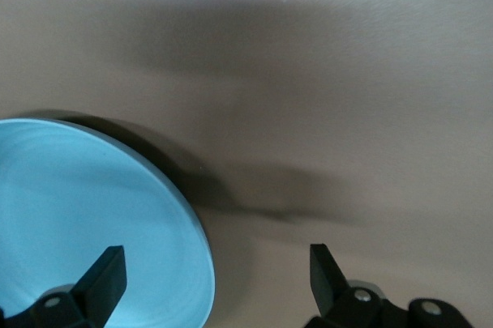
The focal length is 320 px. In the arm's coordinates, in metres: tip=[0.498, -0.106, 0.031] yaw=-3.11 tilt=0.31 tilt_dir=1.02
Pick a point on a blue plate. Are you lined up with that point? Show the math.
Blue plate: pixel (75, 206)
Going straight down, the gripper lands at: (231, 209)
Error right in the picture ≈ -0.109 m
Error up in the picture ≈ -0.009 m
Picture right, in the arm's axes = (cos(yaw), sin(yaw)) = (cos(-3.11), sin(-3.11)) = (-1.000, -0.032)
Picture up, in the arm's axes = (-sin(yaw), cos(yaw)) = (0.032, -1.000)
Move = error right · picture right + error up · picture up = -0.109 · (-1.000, -0.032) + (-0.009) · (0.032, -1.000) = (0.109, 0.012) m
Goal = tip + move = (0.498, -0.106) + (0.109, 0.012) = (0.607, -0.094) m
Length of the move = √(0.109² + 0.012²) = 0.110 m
Lined up (within 0.02 m)? 0.110 ≥ 0.02, so no
